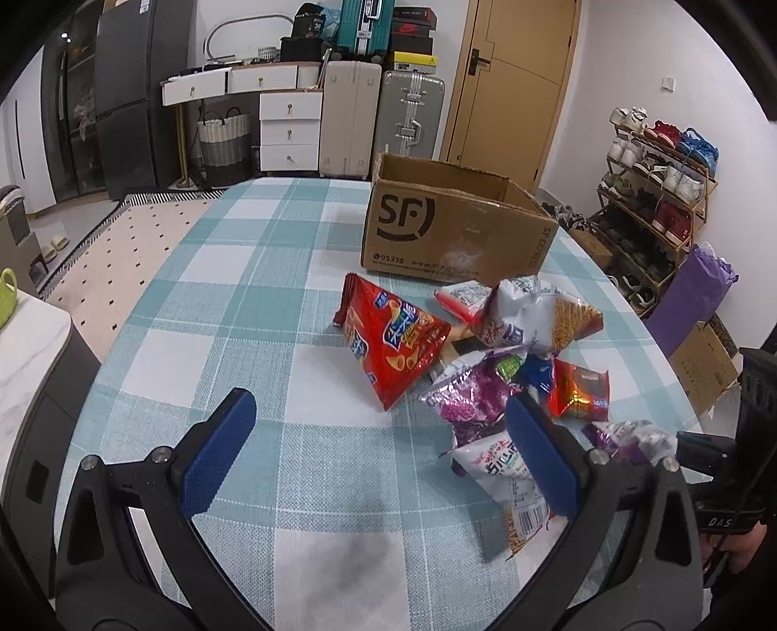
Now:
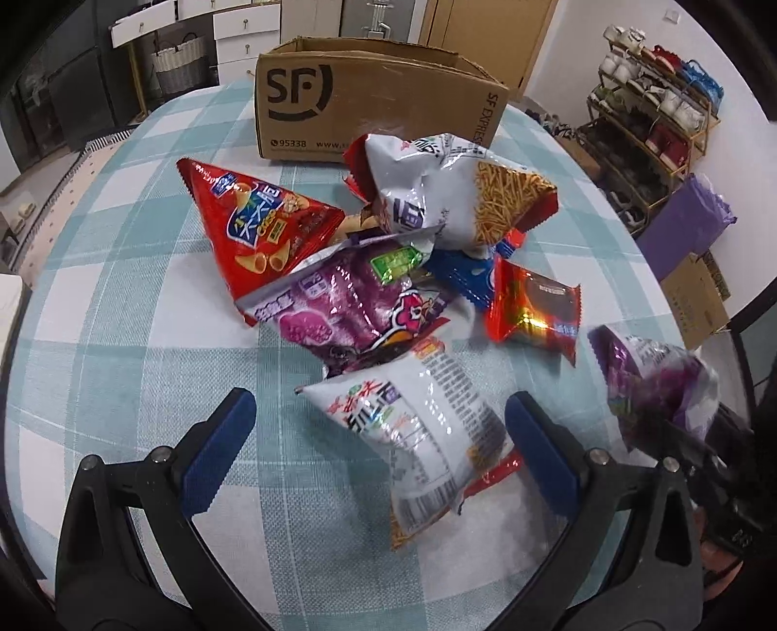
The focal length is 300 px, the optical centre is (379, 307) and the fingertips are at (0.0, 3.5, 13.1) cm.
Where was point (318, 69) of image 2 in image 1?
[424, 201]
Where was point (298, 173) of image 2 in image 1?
[393, 284]
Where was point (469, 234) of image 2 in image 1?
[547, 345]
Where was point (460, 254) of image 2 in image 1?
[533, 357]
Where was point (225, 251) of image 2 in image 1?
[378, 352]
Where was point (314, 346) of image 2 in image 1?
[461, 422]
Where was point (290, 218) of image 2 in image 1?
[421, 330]
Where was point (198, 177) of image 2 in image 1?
[363, 291]
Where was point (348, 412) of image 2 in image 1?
[489, 461]
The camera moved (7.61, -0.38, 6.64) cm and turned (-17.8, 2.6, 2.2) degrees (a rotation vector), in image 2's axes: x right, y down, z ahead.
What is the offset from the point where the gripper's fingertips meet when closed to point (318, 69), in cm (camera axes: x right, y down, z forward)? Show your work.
Same point in image 1: (424, 201)
Lens distortion: too large to triangulate
Depth ~ 17.2 cm
Right of the camera ~ -4.7 cm
Down from the camera ~ -18.3 cm
From the fingertips = (right, down, depth) - fingertips = (-4.7, -18.3, 17.2) - (0.0, 3.5, 13.1) = (-4.7, -21.8, 4.1) cm
If I closed now, would that point be between the fingertips? no
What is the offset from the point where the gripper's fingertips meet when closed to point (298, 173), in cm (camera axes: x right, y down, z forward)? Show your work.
Same point in image 1: (393, 284)
Lens distortion: too large to triangulate
Depth ~ 25.2 cm
Right of the camera ~ -7.6 cm
Down from the camera ~ -12.5 cm
From the fingertips = (right, down, depth) - fingertips = (-7.6, -12.5, 25.2) - (0.0, 3.5, 13.1) = (-7.6, -16.0, 12.1) cm
If I closed now, would that point be between the fingertips? no
